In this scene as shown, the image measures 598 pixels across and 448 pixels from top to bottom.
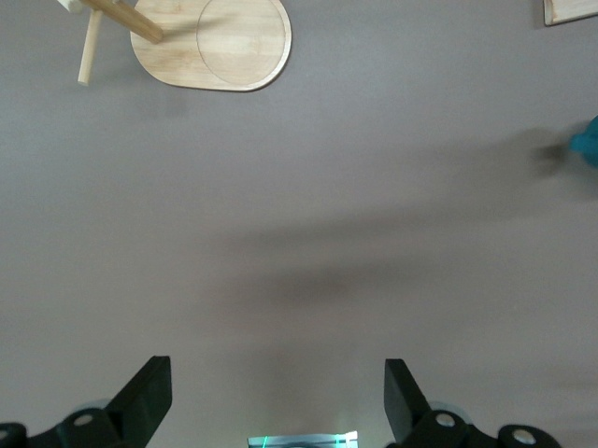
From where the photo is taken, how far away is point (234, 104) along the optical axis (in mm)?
507

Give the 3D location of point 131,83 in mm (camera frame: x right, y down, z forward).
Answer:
(-242, -205, 509)

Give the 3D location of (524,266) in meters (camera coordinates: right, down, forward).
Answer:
(0.335, 0.058, 0.540)

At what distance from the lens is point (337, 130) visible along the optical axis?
50.7cm

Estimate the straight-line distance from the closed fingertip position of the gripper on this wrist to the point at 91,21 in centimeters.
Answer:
38.4

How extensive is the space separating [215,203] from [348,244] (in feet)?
0.68

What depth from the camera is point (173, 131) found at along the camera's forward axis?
20.52 inches

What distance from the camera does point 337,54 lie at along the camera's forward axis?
48.3 centimetres

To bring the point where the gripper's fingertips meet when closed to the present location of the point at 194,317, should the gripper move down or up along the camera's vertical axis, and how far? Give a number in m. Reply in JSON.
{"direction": "down", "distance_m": 0.085}

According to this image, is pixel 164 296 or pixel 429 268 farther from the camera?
pixel 164 296

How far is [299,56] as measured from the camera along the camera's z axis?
1.597 feet

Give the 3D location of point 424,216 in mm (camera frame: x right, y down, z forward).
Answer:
(180, -17, 530)

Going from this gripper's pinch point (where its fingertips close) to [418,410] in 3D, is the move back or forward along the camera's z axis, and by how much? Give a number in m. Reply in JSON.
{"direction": "back", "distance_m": 0.051}

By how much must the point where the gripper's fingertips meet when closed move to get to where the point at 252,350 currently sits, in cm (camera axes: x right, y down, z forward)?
(-7.2, 14.2, 43.8)

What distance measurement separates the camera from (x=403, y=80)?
486 mm

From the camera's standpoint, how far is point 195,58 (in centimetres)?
48.9

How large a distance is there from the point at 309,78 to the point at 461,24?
207 mm

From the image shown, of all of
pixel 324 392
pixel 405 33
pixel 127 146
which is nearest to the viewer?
pixel 405 33

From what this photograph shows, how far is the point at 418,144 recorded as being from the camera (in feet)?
1.66

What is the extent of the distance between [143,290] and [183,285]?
0.07m

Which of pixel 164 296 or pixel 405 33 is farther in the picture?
pixel 164 296

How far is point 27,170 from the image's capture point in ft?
1.80

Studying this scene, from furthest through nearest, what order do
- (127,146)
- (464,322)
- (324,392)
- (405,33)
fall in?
(324,392)
(464,322)
(127,146)
(405,33)

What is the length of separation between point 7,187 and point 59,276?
15.8cm

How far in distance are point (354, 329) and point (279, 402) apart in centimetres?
19.2

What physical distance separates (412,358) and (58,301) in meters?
0.59

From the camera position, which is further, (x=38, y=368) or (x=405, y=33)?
(x=38, y=368)
